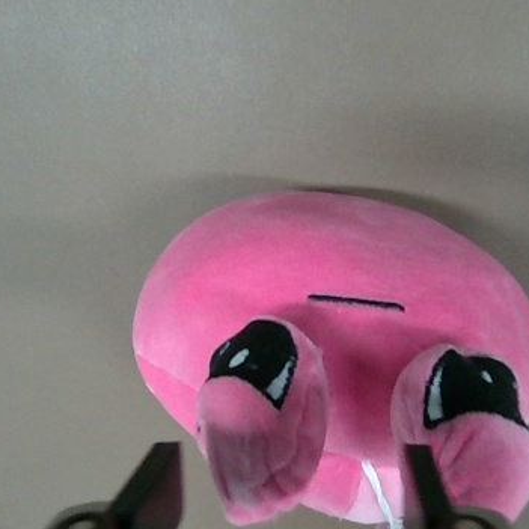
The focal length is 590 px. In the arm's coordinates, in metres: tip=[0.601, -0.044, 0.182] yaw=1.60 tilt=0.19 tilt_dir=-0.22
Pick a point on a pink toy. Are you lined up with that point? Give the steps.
Pink toy: at (338, 356)
Where the gripper would land: (290, 492)
Offset right in the picture ≈ 0.013 m
Offset up in the picture ≈ 0.025 m
Picture right, in the arm's axes = (cos(yaw), sin(yaw)) = (cos(1.60), sin(1.60)) = (-0.029, 1.000)
Picture up, in the arm's axes = (-sin(yaw), cos(yaw)) = (-1.000, -0.029)
Move = offset right × picture right + offset up × picture up = 0.013 × (-0.029, 1.000) + 0.025 × (-1.000, -0.029) = (-0.025, 0.012) m
New position = tip + move = (0.601, -0.044) + (-0.025, 0.012) = (0.576, -0.032) m
Length of the move = √((-0.025)² + 0.012²) = 0.028 m
Lined up (within 0.02 m)? 0.028 ≥ 0.02, so no
